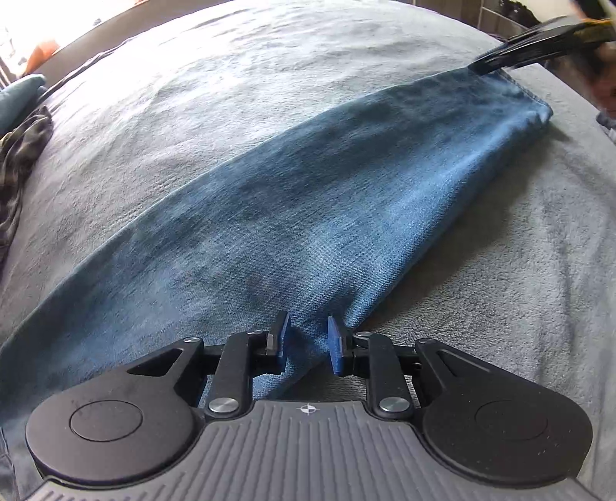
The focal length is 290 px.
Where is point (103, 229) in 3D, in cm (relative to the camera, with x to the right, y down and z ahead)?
(-19.1, -2.5, 21.9)

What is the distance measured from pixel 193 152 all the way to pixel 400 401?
10.69 inches

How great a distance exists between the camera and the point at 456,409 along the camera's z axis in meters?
0.055

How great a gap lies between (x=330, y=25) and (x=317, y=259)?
0.532 m

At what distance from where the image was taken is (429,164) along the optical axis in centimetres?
19.5

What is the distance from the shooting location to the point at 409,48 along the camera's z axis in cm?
36.0

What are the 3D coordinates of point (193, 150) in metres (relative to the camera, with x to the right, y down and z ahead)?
(-0.113, -0.103, 0.254)

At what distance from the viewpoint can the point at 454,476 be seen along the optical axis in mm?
38

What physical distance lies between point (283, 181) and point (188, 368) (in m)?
0.141

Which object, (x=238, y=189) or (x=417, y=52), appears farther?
(x=417, y=52)

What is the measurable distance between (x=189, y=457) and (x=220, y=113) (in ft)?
1.059

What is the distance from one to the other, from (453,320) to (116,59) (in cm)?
100.4

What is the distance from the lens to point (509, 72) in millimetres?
336

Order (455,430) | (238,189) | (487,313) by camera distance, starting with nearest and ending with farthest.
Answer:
(455,430)
(487,313)
(238,189)

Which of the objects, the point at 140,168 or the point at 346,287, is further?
the point at 140,168

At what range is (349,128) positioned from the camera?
8.06 inches

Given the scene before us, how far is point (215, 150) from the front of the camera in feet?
0.820

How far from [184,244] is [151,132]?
20.9cm

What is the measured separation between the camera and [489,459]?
38mm

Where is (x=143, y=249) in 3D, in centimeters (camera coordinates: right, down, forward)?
(-11.2, -0.5, 17.3)

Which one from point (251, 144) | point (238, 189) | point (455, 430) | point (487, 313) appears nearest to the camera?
point (455, 430)

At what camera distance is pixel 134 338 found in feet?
0.492

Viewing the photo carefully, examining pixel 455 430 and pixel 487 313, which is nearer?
pixel 455 430
